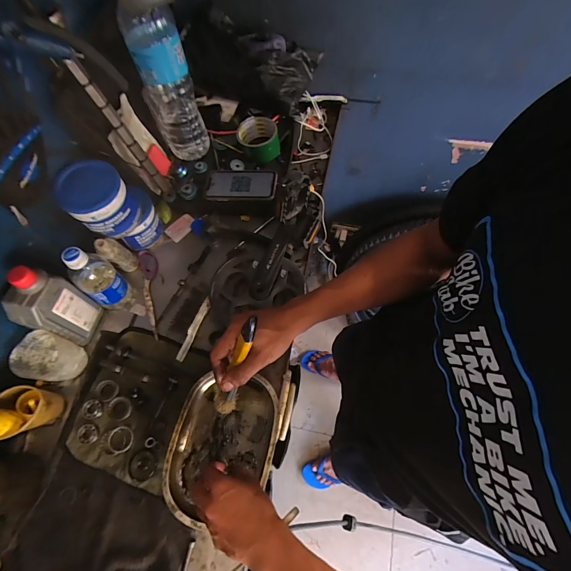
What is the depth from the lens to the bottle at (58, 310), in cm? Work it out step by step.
Edge pixels: (7, 290), (99, 321)
Actual span across the view ≈ 16.1 cm
Span in the image = √((99 - 7)² + (321 - 290)²) = 97 px
Focal length ≈ 310 px
Depth = focal length · actual span / span in the image = 310 · 16.1 / 97 = 51.5 cm
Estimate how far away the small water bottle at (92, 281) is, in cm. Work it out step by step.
Edge pixels: (61, 252), (129, 303)
Actual span across the view ≈ 15.0 cm
Span in the image = √((129 - 61)² + (303 - 252)²) = 85 px
Depth = focal length · actual span / span in the image = 310 · 15.0 / 85 = 54.7 cm
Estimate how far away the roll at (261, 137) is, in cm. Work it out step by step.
Edge pixels: (258, 116), (259, 163)
Actual span across the view ≈ 10.3 cm
Span in the image = √((259 - 258)² + (163 - 116)²) = 47 px
Depth = focal length · actual span / span in the image = 310 · 10.3 / 47 = 67.9 cm
